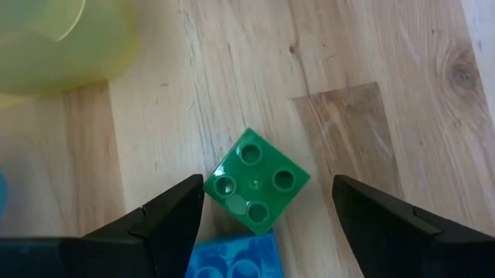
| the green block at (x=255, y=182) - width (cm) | 3 |
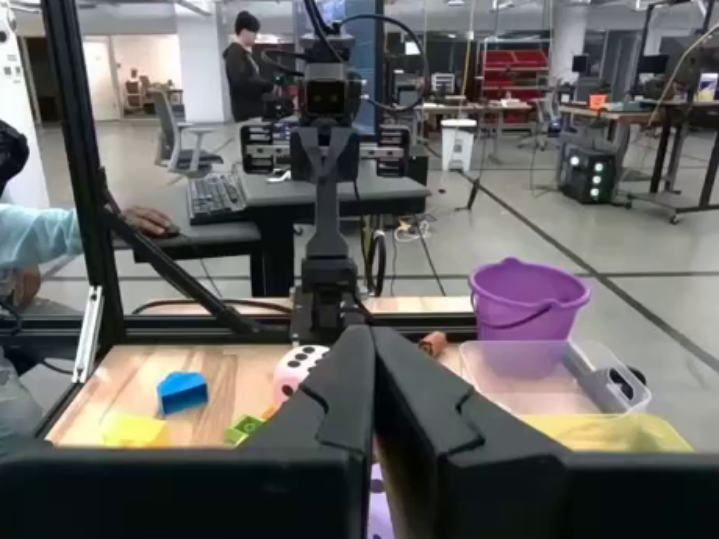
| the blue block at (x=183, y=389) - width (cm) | 6 |
